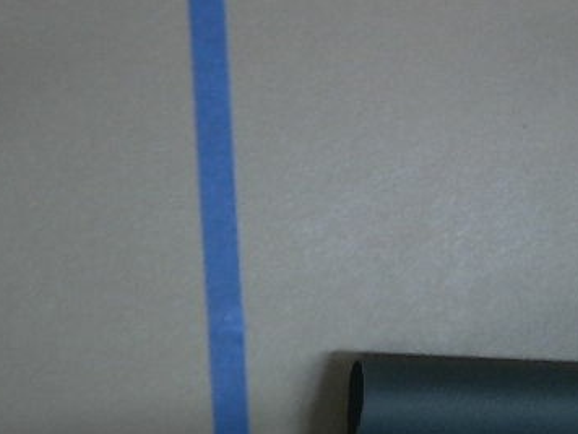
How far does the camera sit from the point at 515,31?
Around 220 mm.

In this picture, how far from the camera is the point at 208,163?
Looks like 191 mm.

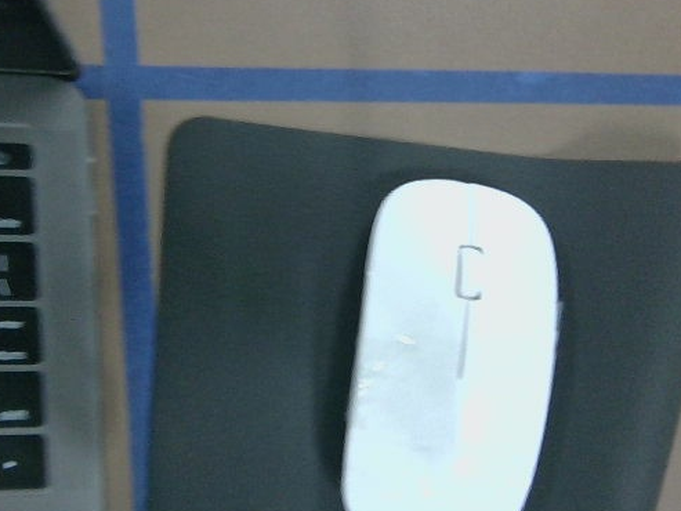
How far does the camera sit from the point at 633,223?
Around 230 mm.

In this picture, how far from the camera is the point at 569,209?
Looks like 226 mm.

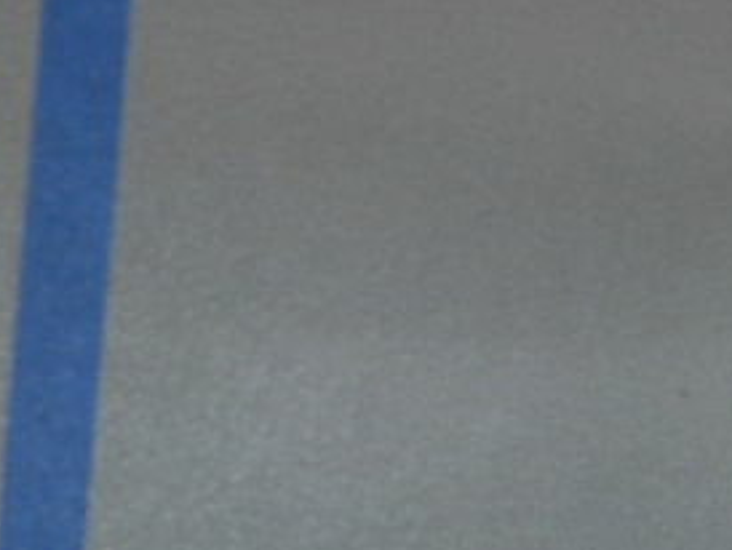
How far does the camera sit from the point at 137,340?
Around 143 mm.

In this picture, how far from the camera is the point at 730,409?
Looks like 204 mm.

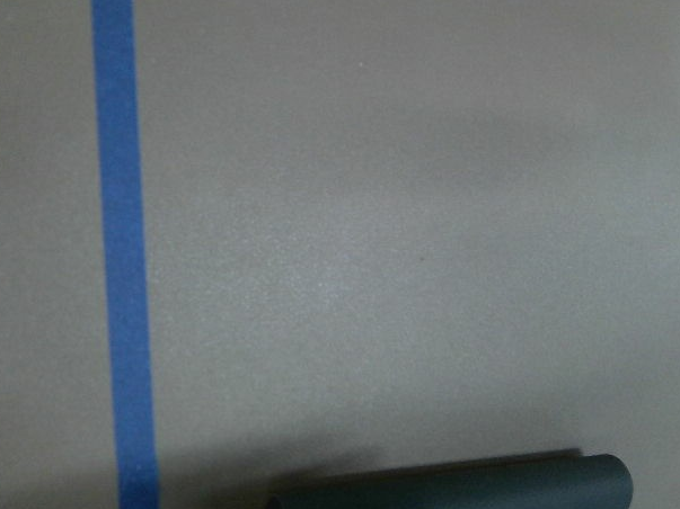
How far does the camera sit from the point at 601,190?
Around 258 mm.

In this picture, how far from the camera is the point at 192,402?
Looks like 152 mm.

